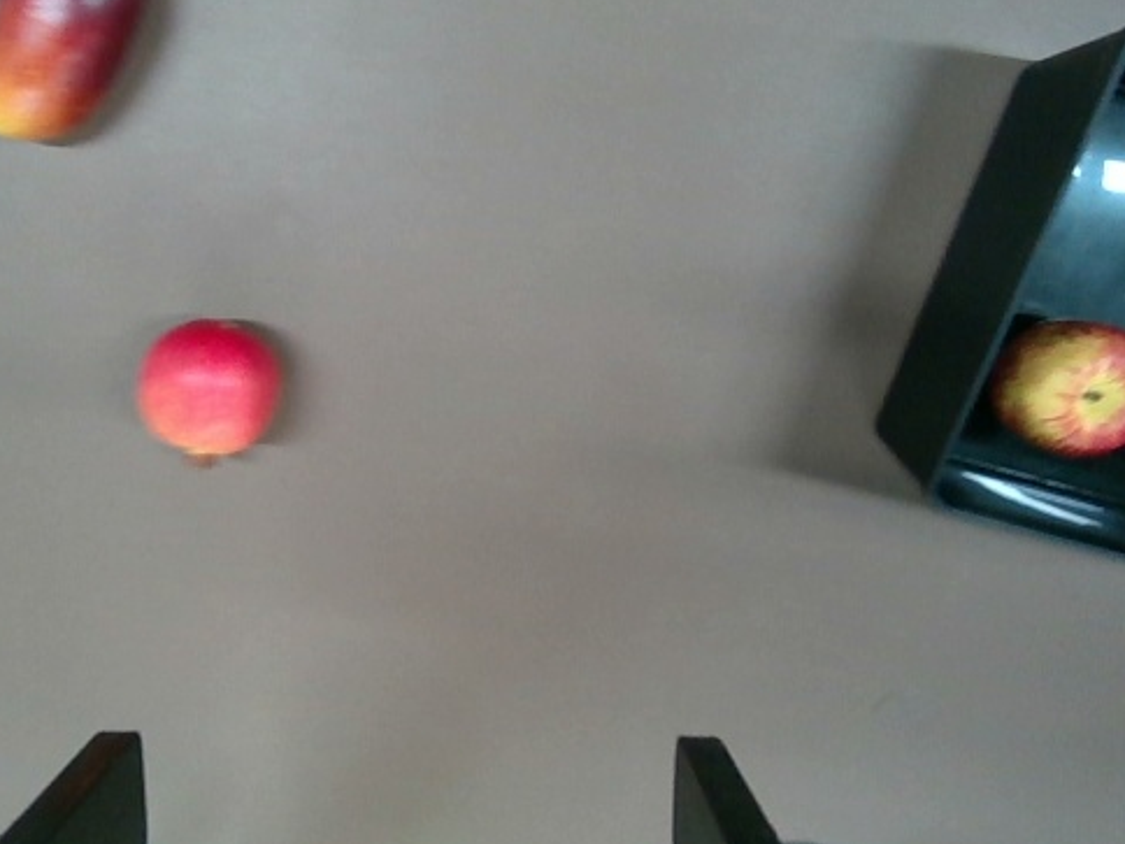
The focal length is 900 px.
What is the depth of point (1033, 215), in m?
0.427
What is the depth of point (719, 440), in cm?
55.8
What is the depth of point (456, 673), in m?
0.617
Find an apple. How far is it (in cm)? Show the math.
Position in the image: (1079, 389)
Edge pixels: (1057, 451), (1100, 323)
Size in pixels = sqrt((1100 - 1057)**2 + (451 - 323)**2) = 135 px
Physical size ~ 7.0 cm
Distance from the camera = focal length * physical size / size in pixels = 900 * 7.0 / 135 = 46.7 cm
